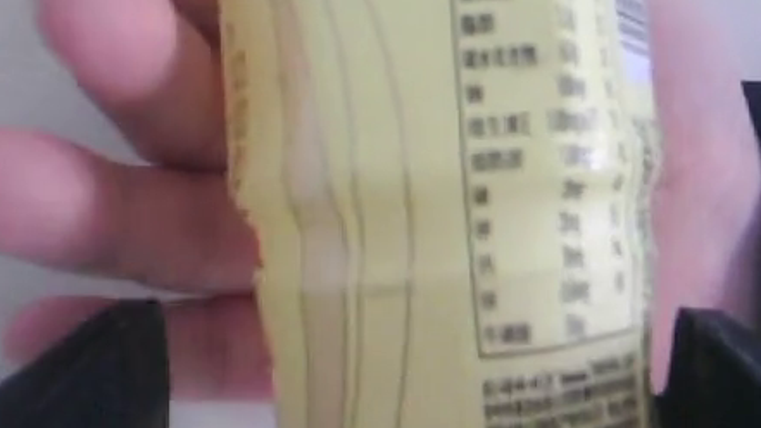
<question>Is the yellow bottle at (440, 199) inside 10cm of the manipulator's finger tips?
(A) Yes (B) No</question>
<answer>A</answer>
